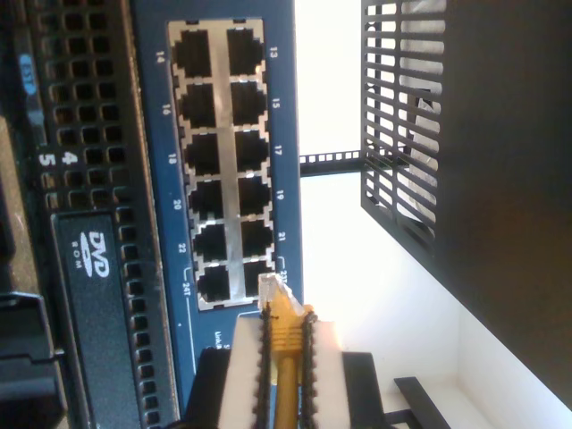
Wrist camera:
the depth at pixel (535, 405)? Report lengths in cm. 255.2
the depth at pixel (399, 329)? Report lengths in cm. 275.1
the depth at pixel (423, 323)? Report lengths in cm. 279.4
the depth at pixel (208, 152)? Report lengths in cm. 15.4
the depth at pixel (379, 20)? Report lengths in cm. 49.2
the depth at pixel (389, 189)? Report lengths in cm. 51.0
